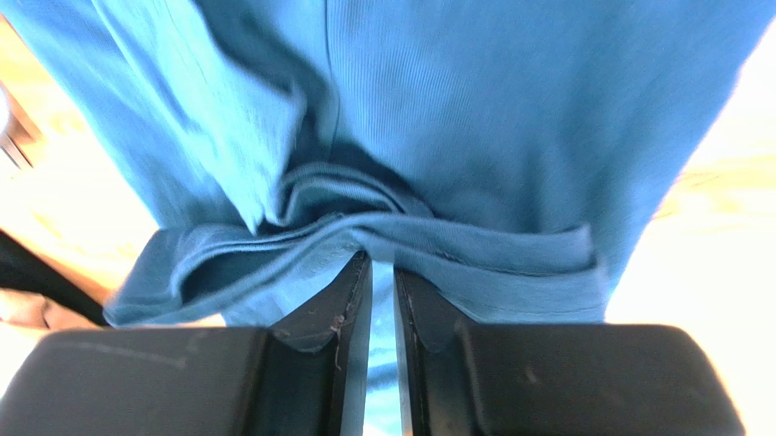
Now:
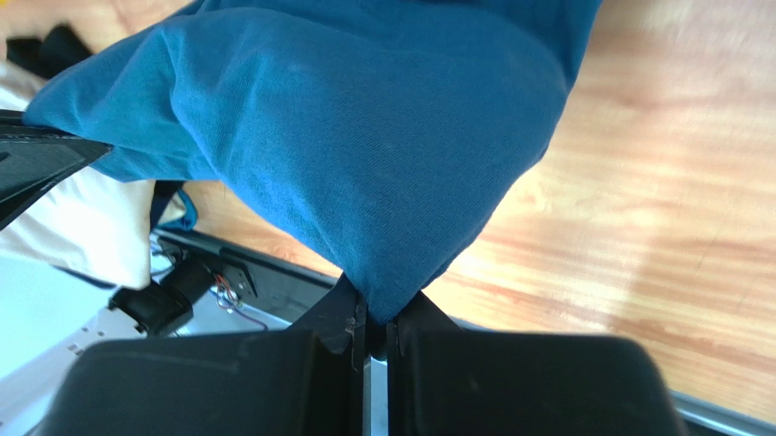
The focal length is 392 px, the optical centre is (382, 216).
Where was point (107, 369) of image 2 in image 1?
on the gripper
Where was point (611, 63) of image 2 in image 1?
hidden
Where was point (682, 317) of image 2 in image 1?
out of view
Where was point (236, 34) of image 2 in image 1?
out of view
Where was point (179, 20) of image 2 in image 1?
out of view
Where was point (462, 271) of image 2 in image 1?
out of view
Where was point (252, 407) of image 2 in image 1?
on the gripper
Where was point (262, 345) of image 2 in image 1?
on the gripper
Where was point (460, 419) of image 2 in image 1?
on the gripper
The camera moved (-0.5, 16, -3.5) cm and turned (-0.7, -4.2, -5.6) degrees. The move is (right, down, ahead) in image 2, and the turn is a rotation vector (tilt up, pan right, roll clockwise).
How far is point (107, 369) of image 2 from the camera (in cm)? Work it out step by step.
Same point in image 1: it moves with the camera, so can't triangulate
Depth by eye ≈ 3.2 cm
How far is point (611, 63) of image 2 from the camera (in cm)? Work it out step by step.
Same point in image 1: hidden, so can't triangulate
Depth by eye ≈ 20.7 cm
